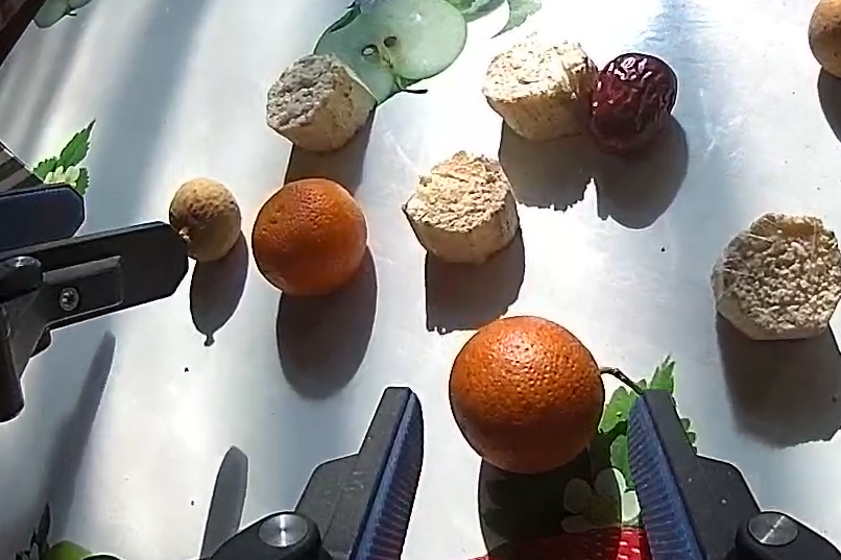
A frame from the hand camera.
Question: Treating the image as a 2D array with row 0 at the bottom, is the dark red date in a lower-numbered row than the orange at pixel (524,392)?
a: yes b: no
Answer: b

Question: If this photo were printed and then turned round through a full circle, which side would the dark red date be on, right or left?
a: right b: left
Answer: a

